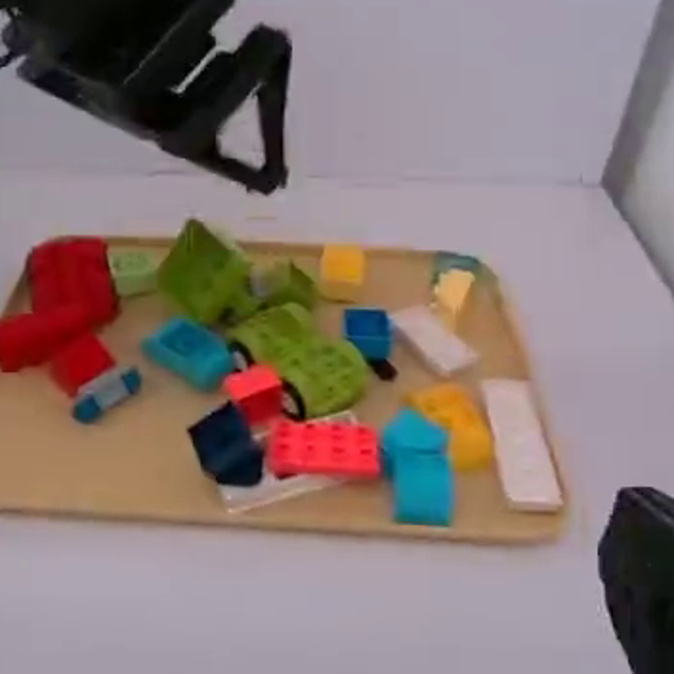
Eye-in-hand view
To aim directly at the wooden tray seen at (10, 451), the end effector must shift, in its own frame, down.
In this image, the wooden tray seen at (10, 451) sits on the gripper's left.
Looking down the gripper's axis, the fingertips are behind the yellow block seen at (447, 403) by 0.320 m.
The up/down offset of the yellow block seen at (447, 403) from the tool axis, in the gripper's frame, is 0.219 m down.
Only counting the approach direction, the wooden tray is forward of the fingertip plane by 0.294 m.
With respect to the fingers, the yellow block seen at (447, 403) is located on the right.
